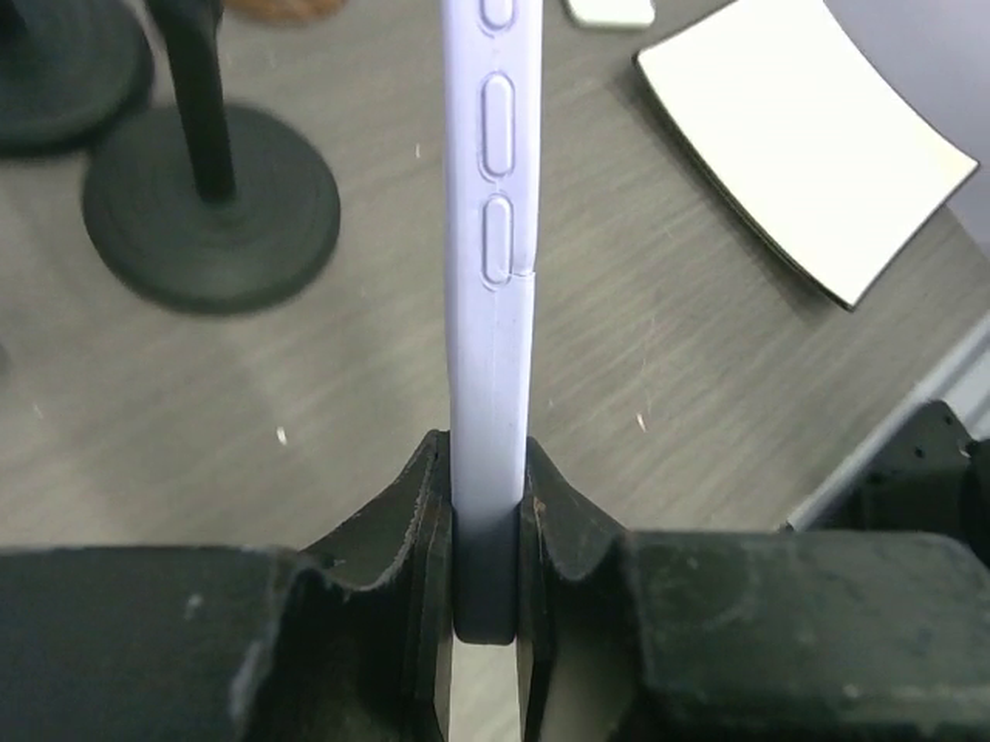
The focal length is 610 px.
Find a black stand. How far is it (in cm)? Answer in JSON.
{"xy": [211, 204], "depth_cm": 27.3}
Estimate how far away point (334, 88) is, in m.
0.331
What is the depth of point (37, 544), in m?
0.233
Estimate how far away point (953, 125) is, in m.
0.470
